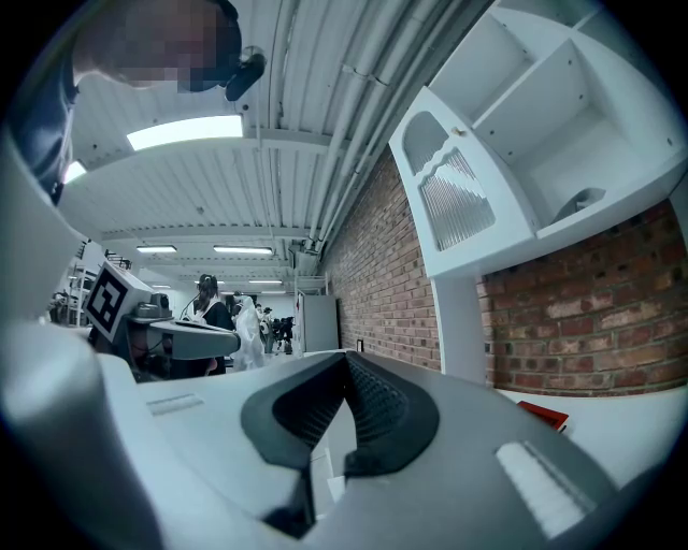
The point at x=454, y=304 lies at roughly 0.43 meters from the camera.
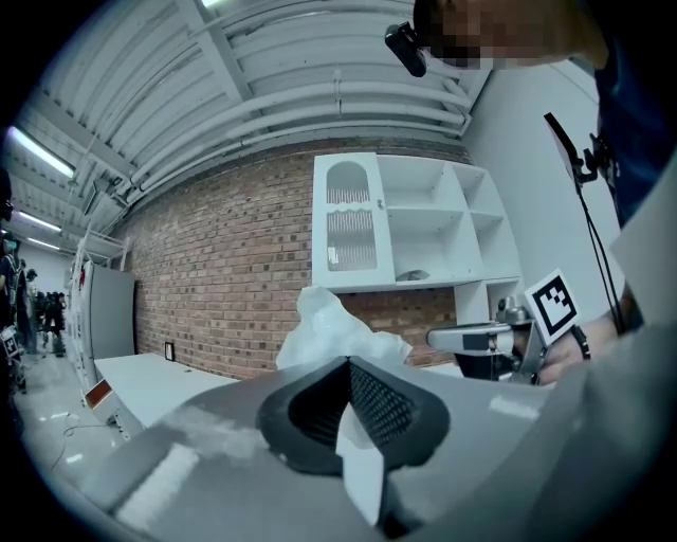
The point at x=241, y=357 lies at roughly 0.78 meters from the camera.
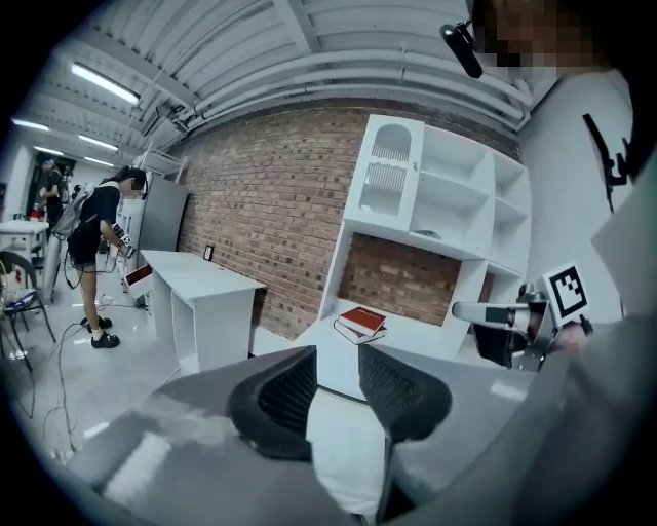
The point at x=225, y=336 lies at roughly 0.80 meters from the camera.
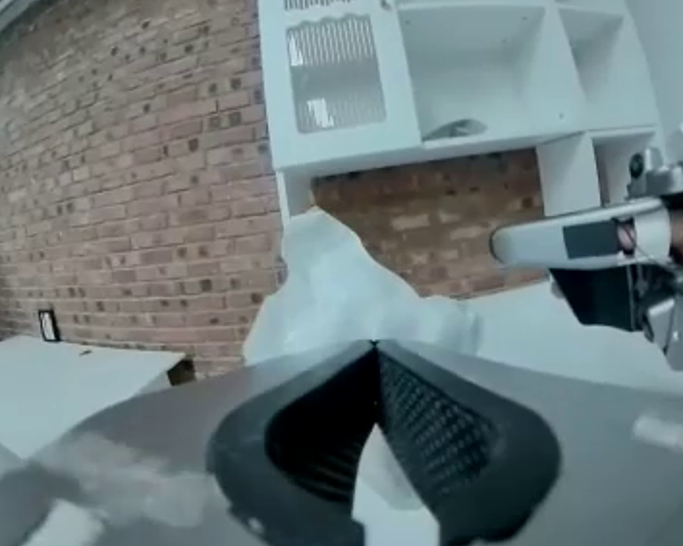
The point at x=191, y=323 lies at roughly 0.94 meters from the camera.
